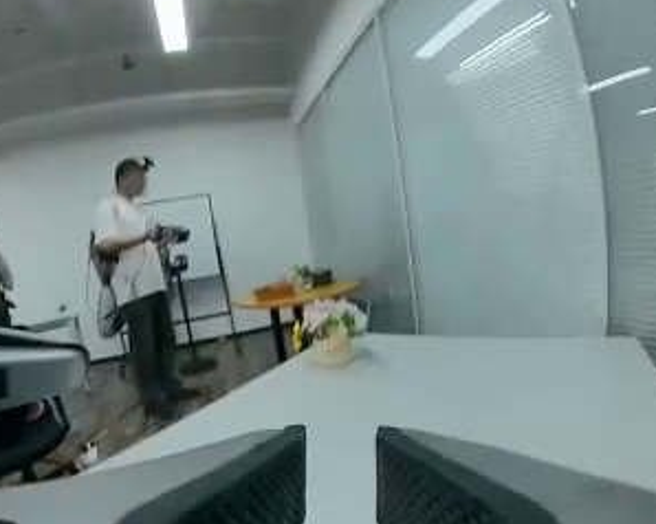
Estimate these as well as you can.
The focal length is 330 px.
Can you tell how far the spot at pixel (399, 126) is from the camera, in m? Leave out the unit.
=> 1.82
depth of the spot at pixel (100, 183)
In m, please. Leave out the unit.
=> 3.66
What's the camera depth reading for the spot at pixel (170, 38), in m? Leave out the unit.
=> 2.43
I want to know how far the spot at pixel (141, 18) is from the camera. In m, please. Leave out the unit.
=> 3.07
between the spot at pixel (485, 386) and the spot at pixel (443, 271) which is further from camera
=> spot at pixel (443, 271)
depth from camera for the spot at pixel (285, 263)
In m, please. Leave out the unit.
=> 4.24
